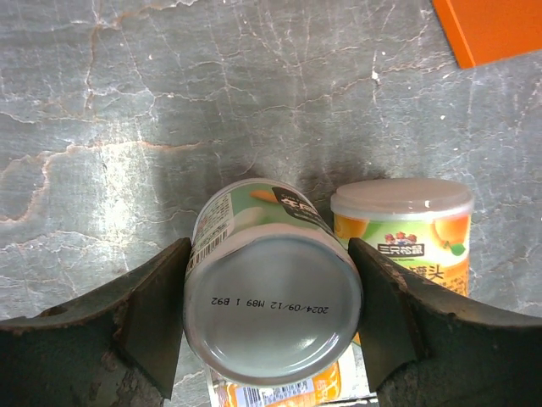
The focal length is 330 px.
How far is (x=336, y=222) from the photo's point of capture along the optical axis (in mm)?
187

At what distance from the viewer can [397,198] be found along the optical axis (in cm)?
16.3

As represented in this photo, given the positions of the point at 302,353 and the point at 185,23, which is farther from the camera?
the point at 185,23

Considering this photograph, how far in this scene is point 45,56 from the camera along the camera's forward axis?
0.540 ft

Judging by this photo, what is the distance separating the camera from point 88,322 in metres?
0.067

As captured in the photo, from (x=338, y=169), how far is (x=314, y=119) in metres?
0.036

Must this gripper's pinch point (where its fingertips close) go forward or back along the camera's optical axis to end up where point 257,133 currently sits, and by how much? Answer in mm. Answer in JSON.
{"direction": "forward", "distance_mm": 49}

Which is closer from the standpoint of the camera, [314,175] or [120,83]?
[120,83]

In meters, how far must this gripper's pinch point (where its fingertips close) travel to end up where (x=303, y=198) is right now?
0.028

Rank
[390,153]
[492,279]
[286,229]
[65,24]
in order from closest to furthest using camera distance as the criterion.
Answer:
[286,229], [65,24], [390,153], [492,279]

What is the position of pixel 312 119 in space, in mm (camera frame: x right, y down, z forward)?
(23, -52, 206)

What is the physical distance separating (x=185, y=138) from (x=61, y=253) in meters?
0.094

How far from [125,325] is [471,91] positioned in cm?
25.6

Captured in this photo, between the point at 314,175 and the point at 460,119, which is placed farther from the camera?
the point at 460,119

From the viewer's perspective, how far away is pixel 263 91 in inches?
7.68

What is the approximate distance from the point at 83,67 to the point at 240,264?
5.60 inches

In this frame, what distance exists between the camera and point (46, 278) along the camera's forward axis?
0.182 metres

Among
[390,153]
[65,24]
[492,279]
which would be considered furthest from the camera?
[492,279]

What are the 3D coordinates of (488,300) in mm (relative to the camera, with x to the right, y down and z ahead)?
(176, 81, 271)

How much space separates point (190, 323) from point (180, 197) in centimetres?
10.0

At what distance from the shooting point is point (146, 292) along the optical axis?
0.312 feet

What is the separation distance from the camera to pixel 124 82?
0.176 m

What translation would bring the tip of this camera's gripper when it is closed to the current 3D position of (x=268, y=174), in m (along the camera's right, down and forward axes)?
(-0.002, -0.037, 0.056)

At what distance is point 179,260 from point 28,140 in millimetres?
114

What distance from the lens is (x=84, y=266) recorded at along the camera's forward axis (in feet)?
0.612

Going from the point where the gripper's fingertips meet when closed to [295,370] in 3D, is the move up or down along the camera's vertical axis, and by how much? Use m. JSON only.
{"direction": "down", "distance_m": 0.040}

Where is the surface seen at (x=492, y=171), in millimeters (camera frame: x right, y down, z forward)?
(165, -24, 249)
